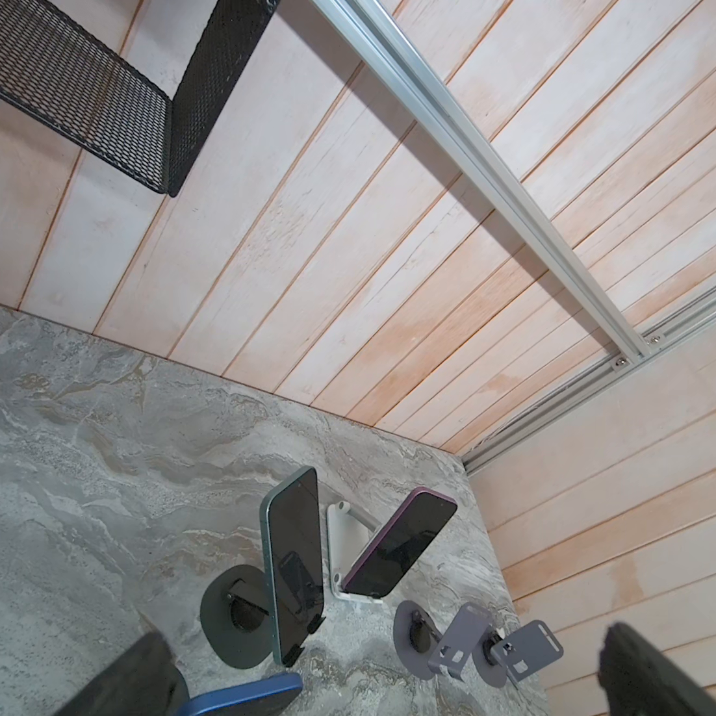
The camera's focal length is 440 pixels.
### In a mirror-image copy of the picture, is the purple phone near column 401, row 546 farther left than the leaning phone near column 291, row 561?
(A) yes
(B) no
(A)

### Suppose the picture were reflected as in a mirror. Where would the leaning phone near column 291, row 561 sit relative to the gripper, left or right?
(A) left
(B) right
(B)

